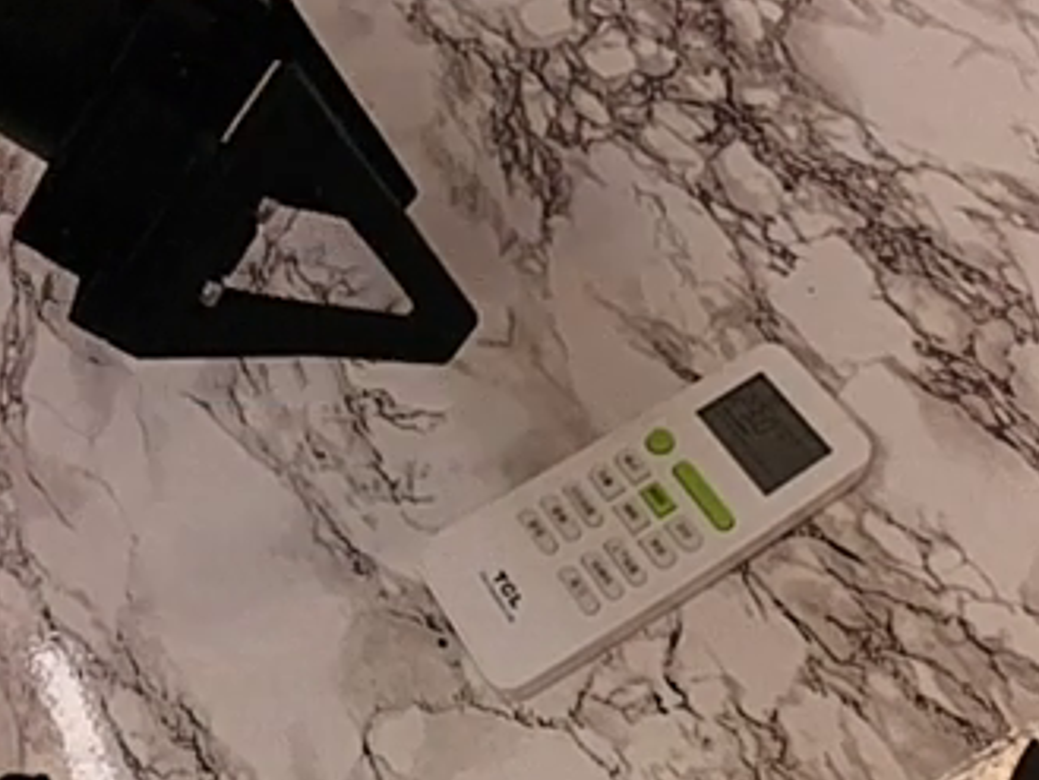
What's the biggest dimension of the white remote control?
approximately 0.138 m
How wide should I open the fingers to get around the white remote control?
approximately 0.054 m
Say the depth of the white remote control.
approximately 0.315 m
